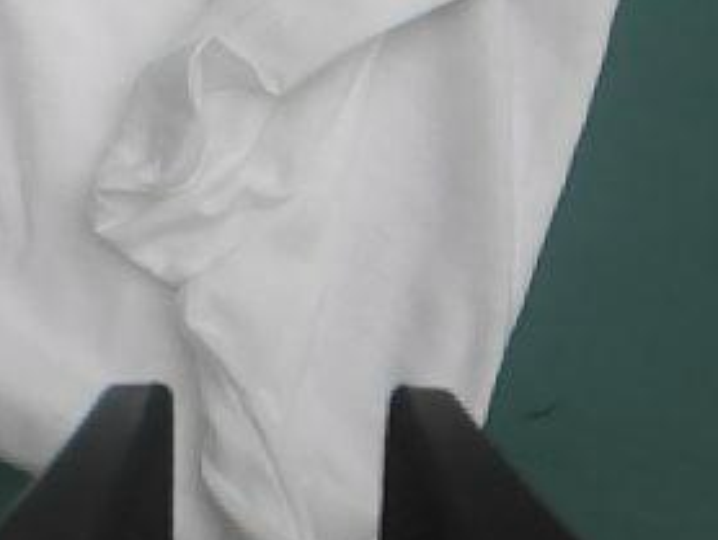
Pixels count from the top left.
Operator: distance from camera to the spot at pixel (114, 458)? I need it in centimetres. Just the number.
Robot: 10.2
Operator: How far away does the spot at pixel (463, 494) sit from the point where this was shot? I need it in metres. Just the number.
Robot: 0.099
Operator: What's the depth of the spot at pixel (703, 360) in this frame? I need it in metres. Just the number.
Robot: 0.314
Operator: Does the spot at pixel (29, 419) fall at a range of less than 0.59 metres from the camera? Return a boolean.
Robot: true
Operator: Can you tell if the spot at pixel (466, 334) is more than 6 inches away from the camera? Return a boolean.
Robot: true
